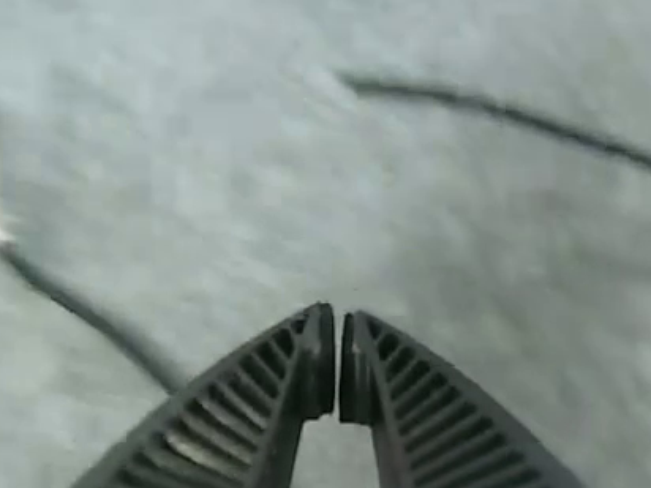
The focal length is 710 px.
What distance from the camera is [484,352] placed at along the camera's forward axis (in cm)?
18.5

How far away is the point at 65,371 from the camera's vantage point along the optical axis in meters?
0.192

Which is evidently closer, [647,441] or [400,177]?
[647,441]

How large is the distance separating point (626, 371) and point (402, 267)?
6.4cm

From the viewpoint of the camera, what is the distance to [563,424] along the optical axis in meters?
0.177

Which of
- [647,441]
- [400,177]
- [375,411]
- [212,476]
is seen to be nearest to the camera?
[212,476]

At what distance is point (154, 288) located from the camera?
0.648 ft

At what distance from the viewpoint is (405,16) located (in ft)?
0.713

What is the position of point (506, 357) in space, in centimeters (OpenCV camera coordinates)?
(4.7, 3.0, 18.4)

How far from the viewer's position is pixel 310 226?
0.199 meters

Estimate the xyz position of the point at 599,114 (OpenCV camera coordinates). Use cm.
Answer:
(8.1, -3.8, 20.3)

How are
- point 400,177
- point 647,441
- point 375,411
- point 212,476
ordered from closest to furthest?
point 212,476
point 375,411
point 647,441
point 400,177

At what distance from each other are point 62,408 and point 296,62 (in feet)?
0.376

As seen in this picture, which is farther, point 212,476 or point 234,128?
point 234,128

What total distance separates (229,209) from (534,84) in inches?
3.82

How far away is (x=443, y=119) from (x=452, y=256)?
4.2cm

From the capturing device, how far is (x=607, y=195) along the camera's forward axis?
0.195 metres

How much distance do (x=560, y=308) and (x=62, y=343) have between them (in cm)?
13.1

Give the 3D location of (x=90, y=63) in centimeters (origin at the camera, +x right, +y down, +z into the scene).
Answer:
(-7.0, -5.4, 22.1)

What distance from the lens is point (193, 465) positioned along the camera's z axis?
0.094 m

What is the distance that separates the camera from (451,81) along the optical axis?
0.210 m

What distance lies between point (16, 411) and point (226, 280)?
2.37 inches
